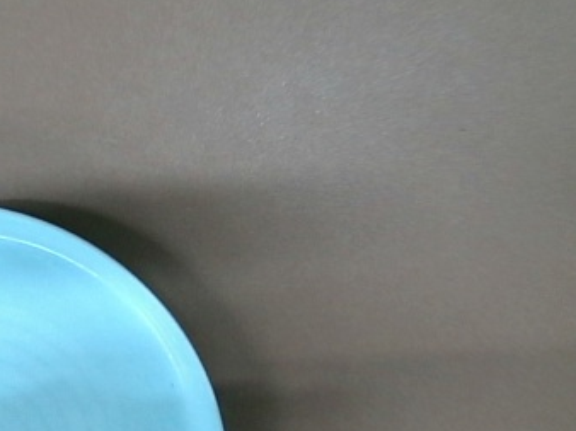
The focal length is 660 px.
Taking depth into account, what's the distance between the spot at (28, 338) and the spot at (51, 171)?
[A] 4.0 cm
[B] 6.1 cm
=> B
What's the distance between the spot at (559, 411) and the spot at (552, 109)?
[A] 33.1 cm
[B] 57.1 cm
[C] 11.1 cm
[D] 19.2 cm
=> C
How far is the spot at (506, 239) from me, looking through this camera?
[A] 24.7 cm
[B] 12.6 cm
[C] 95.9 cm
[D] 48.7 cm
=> A
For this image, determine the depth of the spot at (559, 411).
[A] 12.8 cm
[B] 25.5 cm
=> B
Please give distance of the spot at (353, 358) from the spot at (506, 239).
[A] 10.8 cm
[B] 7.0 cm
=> B
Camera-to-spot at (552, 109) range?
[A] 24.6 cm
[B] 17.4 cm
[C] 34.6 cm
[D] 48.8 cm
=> A
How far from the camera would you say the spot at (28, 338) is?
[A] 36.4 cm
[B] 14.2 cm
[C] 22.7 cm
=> C
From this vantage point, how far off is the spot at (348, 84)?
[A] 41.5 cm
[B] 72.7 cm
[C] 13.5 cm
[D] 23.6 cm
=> D
